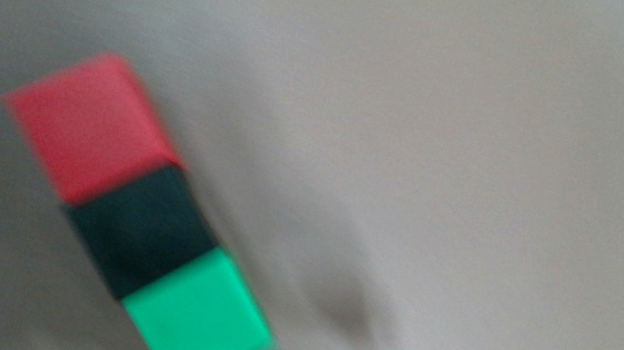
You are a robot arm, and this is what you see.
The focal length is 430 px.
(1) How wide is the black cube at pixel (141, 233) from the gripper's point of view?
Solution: 1.3 in
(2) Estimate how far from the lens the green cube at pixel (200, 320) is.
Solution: The camera is 5.2 in from the green cube at pixel (200, 320).
